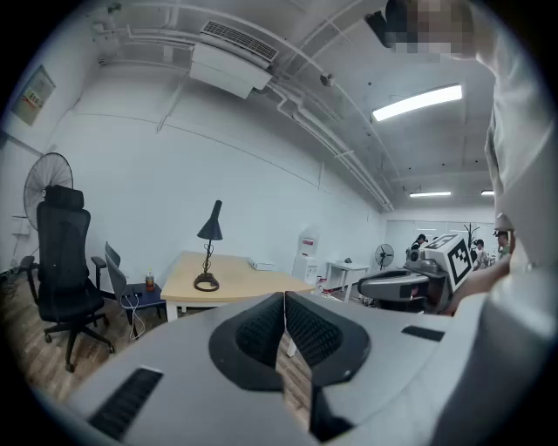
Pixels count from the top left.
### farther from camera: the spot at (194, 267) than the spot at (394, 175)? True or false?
False.

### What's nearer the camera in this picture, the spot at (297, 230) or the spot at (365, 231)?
The spot at (297, 230).

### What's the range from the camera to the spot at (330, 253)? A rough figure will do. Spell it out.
Nine feet.

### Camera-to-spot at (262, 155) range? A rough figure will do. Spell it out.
Six feet.

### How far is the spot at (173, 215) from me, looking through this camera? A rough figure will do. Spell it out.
Four feet.

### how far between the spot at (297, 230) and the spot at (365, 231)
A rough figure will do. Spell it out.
Nine feet.

